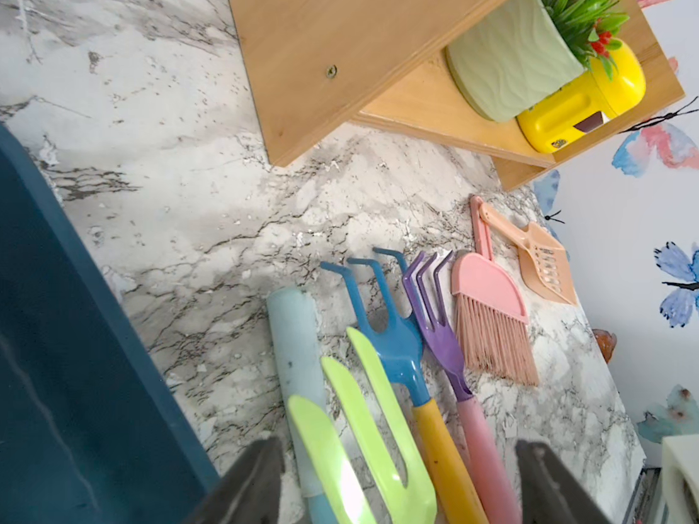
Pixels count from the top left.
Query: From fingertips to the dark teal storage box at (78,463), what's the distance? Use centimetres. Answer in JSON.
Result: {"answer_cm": 15}
